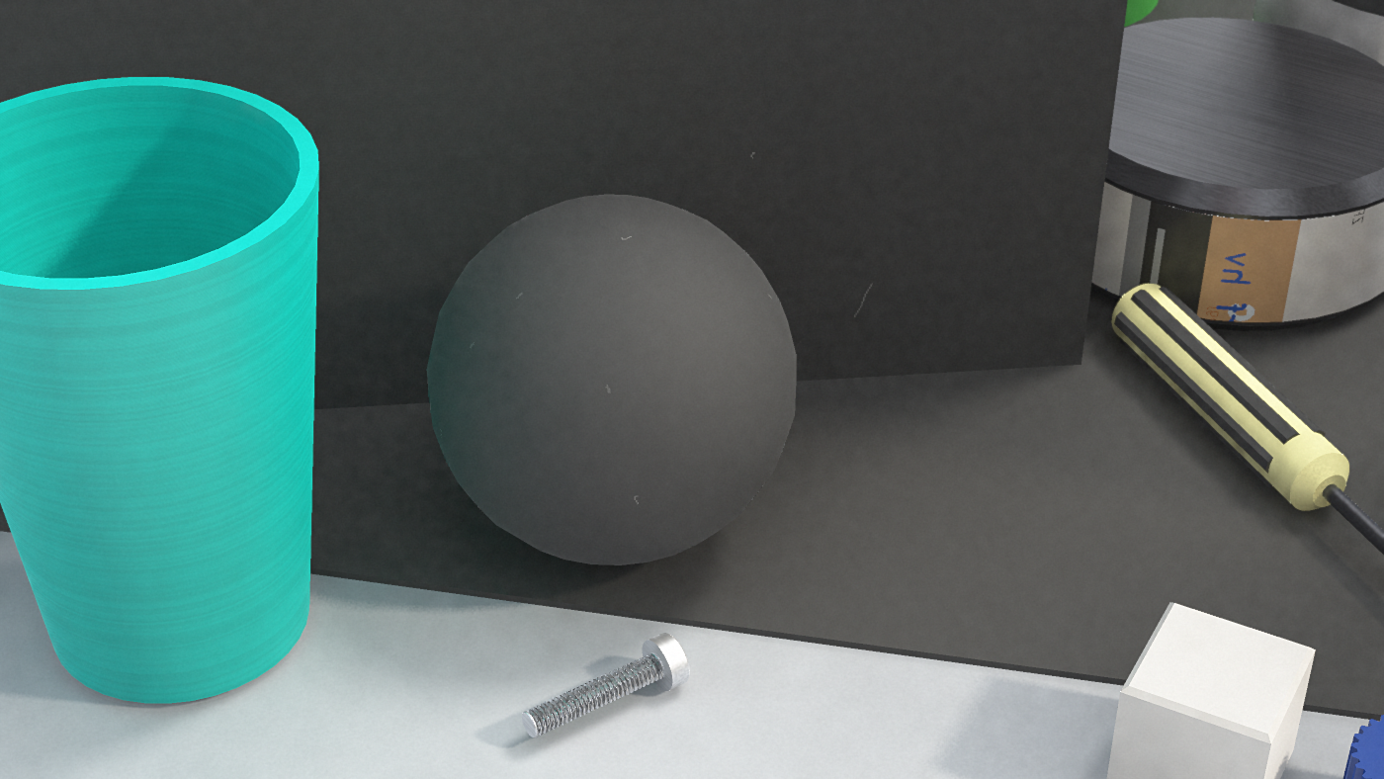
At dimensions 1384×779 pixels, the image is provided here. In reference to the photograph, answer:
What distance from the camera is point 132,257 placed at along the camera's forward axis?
401 mm

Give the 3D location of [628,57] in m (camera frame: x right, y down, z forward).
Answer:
(-0.012, -0.061, 0.428)

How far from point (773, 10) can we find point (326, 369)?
11.5 cm

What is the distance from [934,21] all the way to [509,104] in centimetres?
8.1

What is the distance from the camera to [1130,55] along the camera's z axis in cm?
51.8

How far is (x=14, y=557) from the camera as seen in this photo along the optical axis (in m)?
0.431

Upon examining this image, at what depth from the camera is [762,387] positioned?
398 millimetres

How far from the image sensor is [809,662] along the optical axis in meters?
0.409

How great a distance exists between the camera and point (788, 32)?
1.407 feet

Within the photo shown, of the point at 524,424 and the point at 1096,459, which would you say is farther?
the point at 1096,459

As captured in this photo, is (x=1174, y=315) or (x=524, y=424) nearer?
(x=524, y=424)

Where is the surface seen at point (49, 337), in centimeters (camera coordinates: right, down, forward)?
(-9.5, -0.8, 34.3)

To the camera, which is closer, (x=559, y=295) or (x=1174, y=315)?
(x=559, y=295)

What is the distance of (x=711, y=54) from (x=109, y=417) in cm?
13.7

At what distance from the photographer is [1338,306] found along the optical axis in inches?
19.21

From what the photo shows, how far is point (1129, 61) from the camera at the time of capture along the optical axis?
1.691 feet
